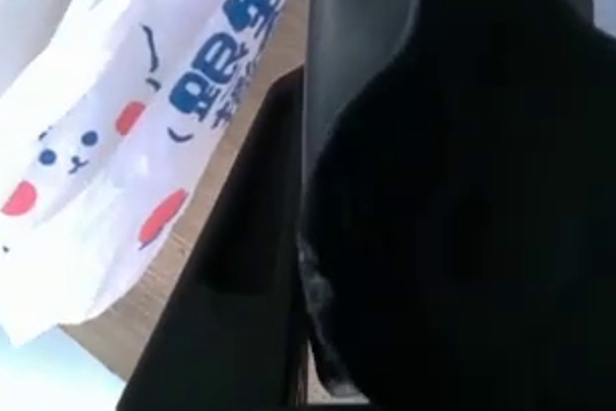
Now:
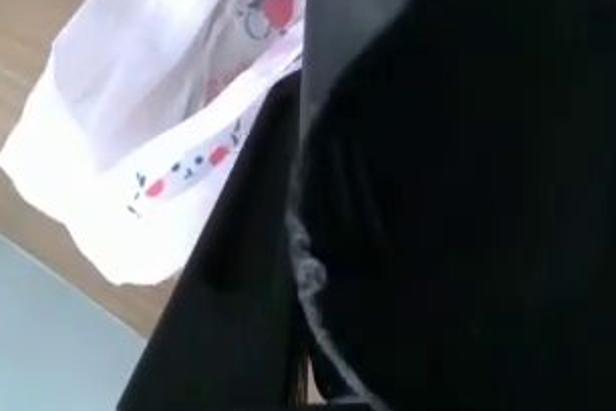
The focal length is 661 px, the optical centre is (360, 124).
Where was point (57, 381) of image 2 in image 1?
hidden
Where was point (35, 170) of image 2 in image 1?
out of view
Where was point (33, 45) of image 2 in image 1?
out of view
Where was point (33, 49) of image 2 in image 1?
out of view
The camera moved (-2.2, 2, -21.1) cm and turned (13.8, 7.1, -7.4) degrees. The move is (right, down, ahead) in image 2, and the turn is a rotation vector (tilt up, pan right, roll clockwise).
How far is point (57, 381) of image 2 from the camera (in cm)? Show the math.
Match in image 1: hidden, so can't triangulate
Estimated depth ≈ 138.9 cm
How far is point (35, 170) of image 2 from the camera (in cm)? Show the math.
Match in image 1: out of view, so can't triangulate
Estimated depth ≈ 46.7 cm
